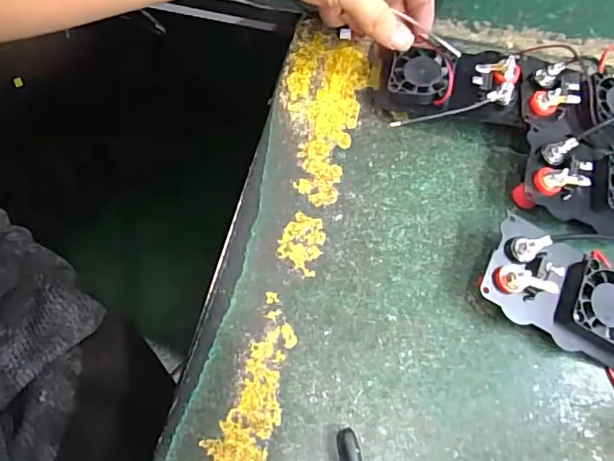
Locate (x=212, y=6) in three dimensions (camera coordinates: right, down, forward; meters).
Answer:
(-0.077, -0.181, 0.409)

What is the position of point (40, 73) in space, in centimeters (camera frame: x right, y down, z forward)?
(-64.0, -37.6, 119.9)

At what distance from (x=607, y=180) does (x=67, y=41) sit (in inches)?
50.45

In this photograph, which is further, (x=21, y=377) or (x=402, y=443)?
(x=21, y=377)

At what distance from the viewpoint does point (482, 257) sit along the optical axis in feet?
1.016

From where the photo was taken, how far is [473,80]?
1.083ft

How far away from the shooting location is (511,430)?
10.59 inches

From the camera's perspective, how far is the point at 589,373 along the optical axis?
0.282 m

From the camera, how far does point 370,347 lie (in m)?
0.285

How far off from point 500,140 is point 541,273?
0.343 feet

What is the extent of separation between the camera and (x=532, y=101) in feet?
1.085

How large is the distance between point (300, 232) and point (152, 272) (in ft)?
2.755

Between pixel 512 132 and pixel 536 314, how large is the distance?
0.128 meters

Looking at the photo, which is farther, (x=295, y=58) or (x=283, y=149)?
(x=295, y=58)

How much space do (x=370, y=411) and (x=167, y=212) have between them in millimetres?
975

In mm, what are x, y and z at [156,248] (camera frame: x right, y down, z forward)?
(-334, 40, 1120)

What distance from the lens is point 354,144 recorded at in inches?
13.40

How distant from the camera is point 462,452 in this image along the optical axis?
0.264m

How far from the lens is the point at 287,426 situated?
0.266 m

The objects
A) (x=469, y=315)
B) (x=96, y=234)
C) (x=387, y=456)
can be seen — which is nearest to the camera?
(x=387, y=456)

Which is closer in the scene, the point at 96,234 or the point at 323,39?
the point at 323,39

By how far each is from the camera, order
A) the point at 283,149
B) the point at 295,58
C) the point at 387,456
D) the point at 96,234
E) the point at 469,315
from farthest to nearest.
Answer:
1. the point at 96,234
2. the point at 295,58
3. the point at 283,149
4. the point at 469,315
5. the point at 387,456

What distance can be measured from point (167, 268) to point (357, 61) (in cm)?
81.6
